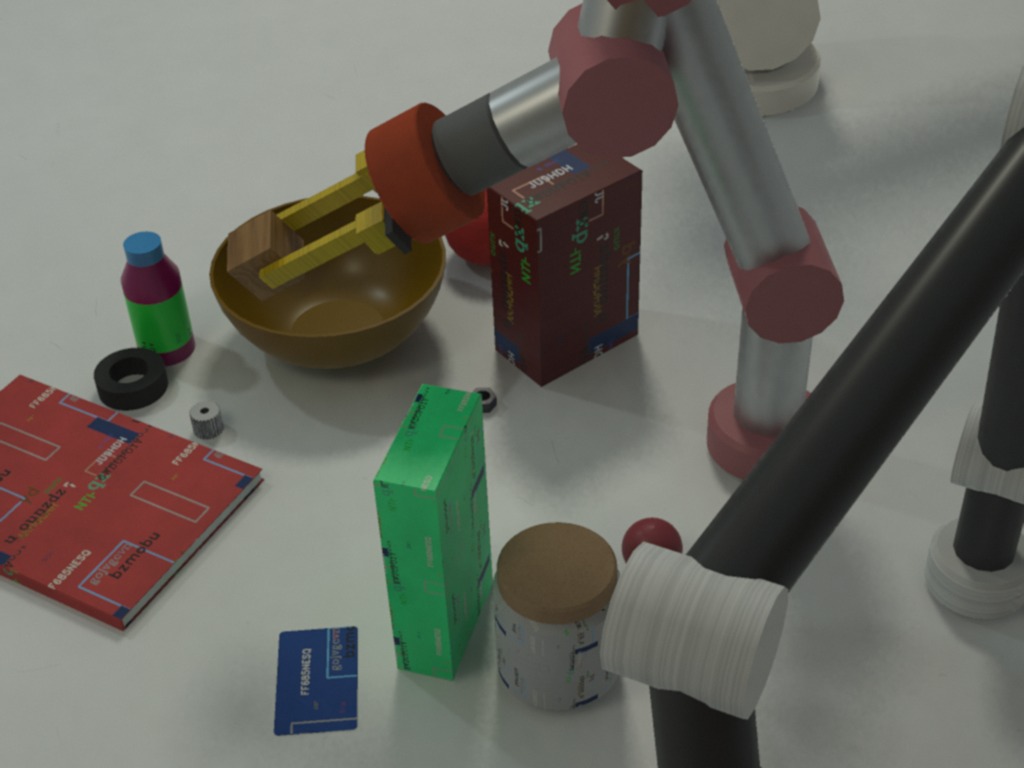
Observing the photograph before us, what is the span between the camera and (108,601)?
1.063 metres

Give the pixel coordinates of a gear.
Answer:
(206, 420)

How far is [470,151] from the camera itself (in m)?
0.927

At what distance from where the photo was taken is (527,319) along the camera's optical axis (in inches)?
47.37

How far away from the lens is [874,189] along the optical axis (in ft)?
4.688

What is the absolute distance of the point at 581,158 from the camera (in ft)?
3.894

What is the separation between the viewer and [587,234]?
3.841 feet

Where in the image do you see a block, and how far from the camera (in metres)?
[261, 252], 0.987 metres

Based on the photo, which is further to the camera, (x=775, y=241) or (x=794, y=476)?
(x=775, y=241)

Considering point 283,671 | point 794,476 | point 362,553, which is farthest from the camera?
point 362,553

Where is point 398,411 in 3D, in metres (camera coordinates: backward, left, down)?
(-1.219, 0.090, 0.022)

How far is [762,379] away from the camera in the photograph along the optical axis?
1099 millimetres

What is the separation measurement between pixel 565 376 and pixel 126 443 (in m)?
0.350

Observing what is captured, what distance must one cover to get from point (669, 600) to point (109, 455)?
2.288 feet

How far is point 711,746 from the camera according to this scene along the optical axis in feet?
1.938

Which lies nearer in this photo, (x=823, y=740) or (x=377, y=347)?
(x=823, y=740)

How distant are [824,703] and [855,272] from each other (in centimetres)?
46.7

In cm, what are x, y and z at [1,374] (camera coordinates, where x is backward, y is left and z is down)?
(-126.9, 42.2, -0.8)

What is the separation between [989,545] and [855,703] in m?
0.138
